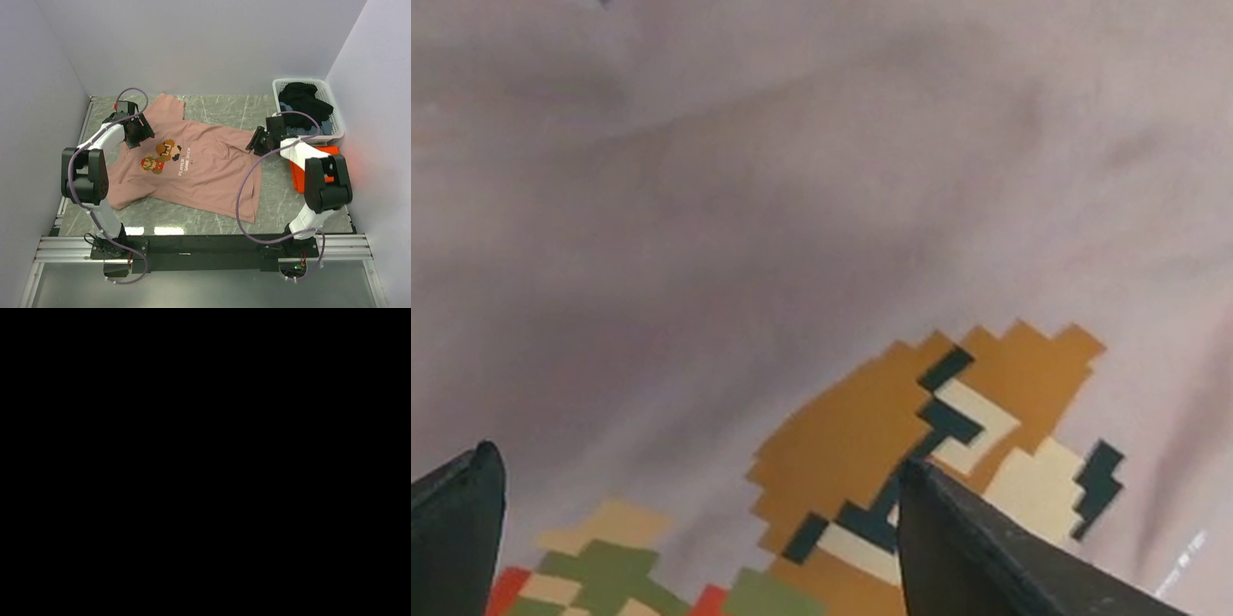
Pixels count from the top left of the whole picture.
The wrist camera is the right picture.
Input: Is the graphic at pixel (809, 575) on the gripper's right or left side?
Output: right
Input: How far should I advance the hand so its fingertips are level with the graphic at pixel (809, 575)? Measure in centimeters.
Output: 2.7 centimeters
